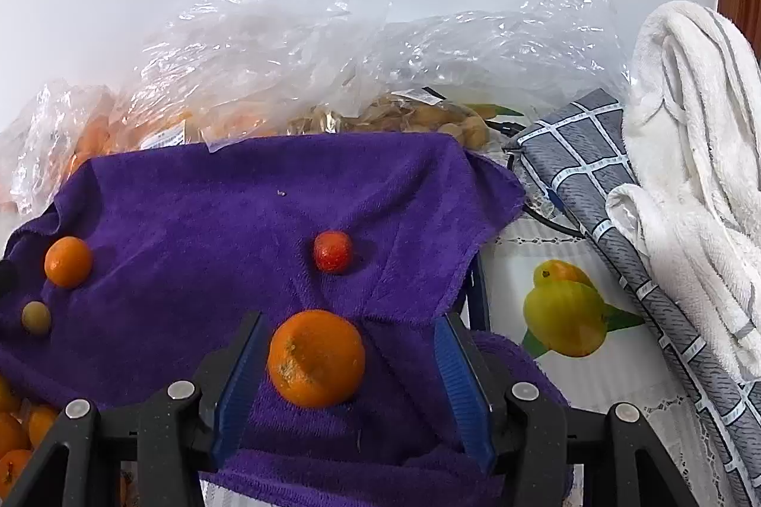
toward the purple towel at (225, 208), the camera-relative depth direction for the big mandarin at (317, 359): farther
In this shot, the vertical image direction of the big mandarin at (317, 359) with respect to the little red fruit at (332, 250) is down.
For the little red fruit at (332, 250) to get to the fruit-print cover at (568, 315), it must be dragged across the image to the right.
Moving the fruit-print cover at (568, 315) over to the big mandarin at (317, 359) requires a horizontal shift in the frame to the left.
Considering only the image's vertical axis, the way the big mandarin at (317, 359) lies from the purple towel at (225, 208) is down.
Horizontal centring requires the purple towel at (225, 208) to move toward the right.
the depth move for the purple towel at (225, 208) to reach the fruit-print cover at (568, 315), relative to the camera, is closer
